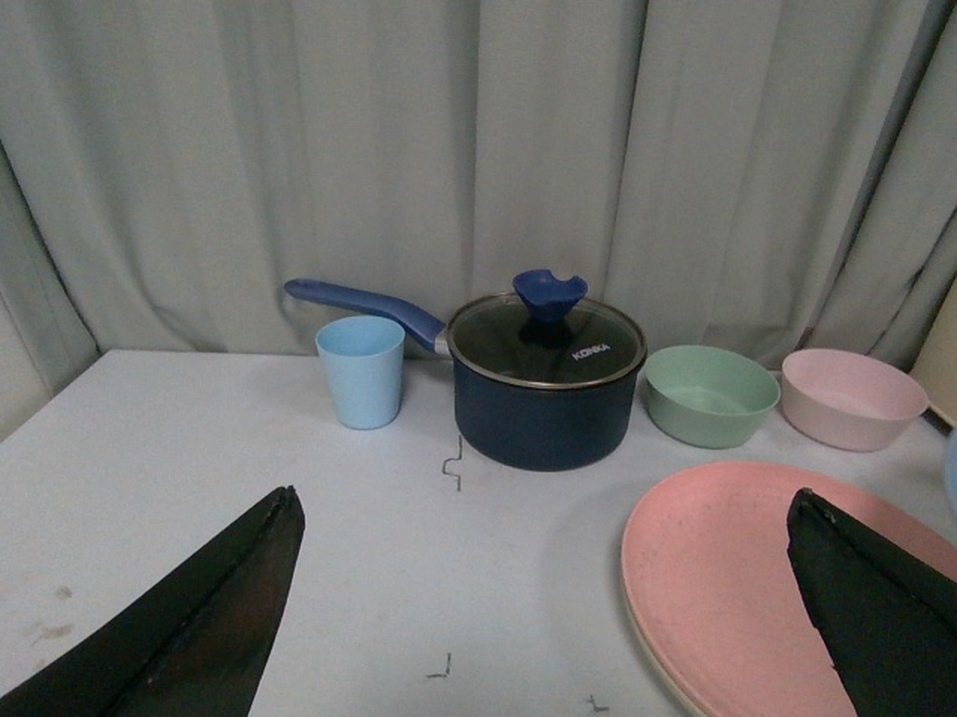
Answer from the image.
> Give the straight-line distance between the pink plate seen at [725, 628] and the tool tip.
32.4 cm
> Please say distance from gripper finger tip until the light blue cup seen at [370, 366].
40.6 cm
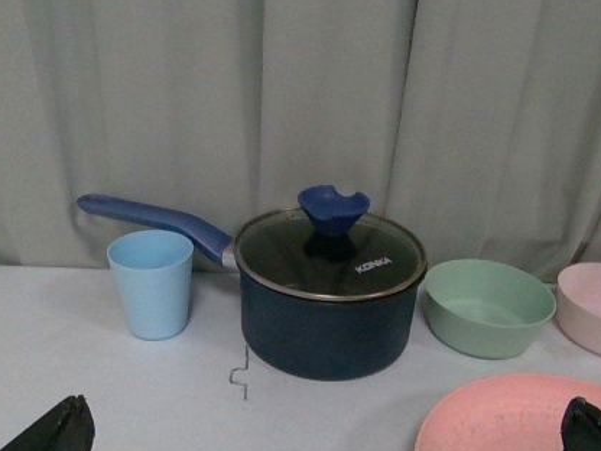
> Give the straight-line distance between the light blue cup and the tool tip.
42.4 cm
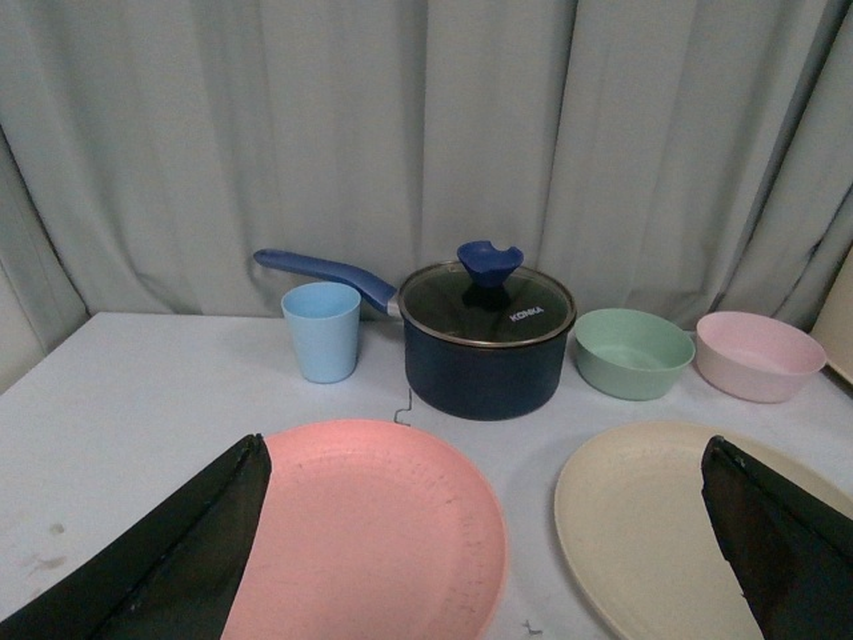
> Give the straight-line distance between the pink plate seen at [380, 540] and the tool tip.
30.9 cm
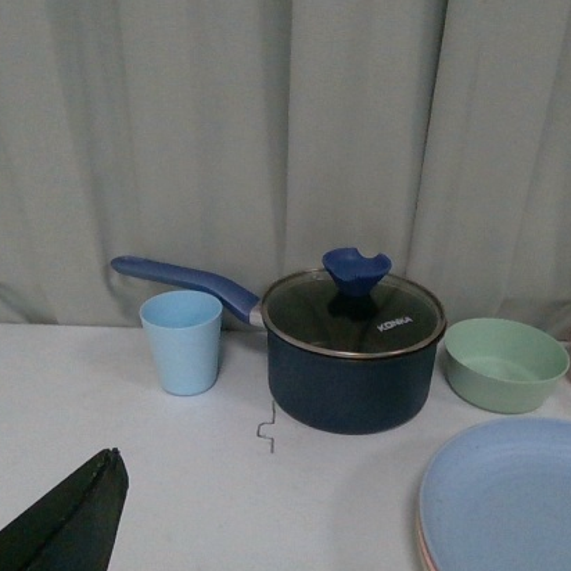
> Give the straight-line distance between the light blue cup and the tool tip.
42.0 cm
